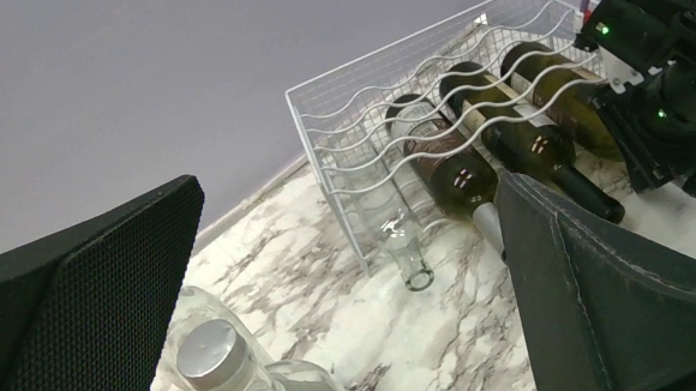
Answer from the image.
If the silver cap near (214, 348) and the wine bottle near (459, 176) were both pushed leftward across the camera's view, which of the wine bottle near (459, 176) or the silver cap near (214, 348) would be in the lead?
the silver cap
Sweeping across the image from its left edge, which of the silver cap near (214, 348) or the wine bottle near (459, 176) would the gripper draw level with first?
the silver cap
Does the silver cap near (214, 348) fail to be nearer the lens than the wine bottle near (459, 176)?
no
